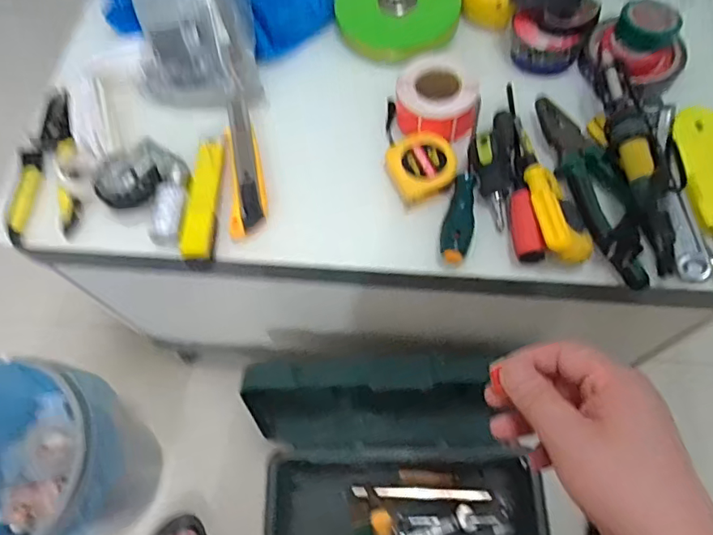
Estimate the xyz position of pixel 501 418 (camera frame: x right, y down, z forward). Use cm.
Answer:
(8.9, 9.2, 31.7)

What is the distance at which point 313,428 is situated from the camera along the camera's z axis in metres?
0.697

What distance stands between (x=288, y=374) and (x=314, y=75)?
1.043 feet

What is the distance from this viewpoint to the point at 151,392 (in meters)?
0.848

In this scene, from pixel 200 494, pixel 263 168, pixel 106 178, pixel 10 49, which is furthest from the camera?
pixel 10 49

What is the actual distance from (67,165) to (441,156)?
0.343 meters

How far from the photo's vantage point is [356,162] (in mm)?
501

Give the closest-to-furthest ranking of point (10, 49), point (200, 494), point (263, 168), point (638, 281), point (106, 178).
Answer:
point (638, 281), point (106, 178), point (263, 168), point (200, 494), point (10, 49)

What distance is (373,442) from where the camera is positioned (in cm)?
70.1

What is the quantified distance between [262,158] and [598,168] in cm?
30.3

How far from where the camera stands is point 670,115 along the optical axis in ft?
1.442

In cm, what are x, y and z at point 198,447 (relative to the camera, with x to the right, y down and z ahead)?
(-25.5, 29.0, 84.2)

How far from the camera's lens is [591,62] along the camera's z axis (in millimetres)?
499

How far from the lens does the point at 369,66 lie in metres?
0.546

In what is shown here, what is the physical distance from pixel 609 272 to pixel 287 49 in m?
0.378

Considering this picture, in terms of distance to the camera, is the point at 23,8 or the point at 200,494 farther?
the point at 23,8

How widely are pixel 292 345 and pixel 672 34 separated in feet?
1.720

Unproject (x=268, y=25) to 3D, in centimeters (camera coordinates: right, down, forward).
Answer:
(-8.7, -24.0, 51.7)

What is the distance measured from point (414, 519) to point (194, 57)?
26.16 inches

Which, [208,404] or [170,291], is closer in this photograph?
[170,291]

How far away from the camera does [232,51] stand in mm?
482

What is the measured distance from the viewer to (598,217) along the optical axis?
42.2cm

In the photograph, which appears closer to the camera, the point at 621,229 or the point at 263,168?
the point at 621,229
